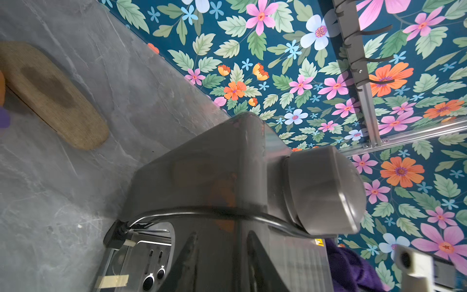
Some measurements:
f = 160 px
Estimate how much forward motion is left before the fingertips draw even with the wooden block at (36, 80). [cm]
Looks like 17.5 cm.
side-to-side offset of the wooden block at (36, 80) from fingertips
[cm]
25.8 cm left, roughly.
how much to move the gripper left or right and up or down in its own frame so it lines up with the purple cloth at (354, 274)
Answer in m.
Move the gripper 0.177 m right and 0.159 m down.
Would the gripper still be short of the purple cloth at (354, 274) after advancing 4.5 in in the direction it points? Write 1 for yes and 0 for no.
0
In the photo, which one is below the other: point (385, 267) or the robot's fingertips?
Point (385, 267) appears below the robot's fingertips in the photo.
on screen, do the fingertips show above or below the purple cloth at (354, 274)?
The fingertips appear above the purple cloth at (354, 274) in the image.
